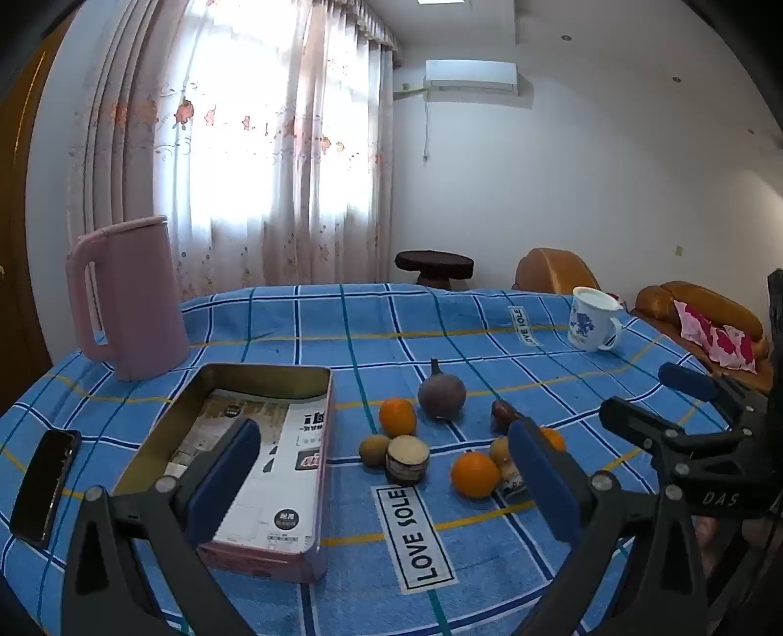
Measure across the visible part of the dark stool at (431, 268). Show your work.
Real span ≈ 58.9 cm
Edge pixels: (395, 263), (472, 275)
Span in the image = √((472 − 395)² + (275 − 263)²) = 78 px
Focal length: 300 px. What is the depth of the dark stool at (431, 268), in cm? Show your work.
Distance = focal length × real span ÷ span in the image = 300 × 58.9 ÷ 78 = 226.5 cm
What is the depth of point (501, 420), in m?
0.270
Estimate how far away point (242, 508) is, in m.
0.182
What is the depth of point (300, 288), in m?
0.497
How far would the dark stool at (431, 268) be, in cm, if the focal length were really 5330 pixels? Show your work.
Distance = focal length × real span ÷ span in the image = 5330 × 58.9 ÷ 78 = 4024.8 cm
